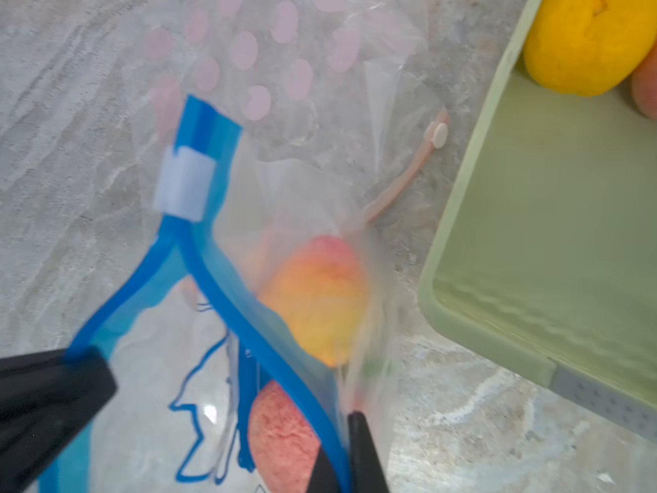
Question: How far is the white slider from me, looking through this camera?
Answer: Approximately 8.3cm.

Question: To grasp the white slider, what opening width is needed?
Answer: Approximately 1.2cm.

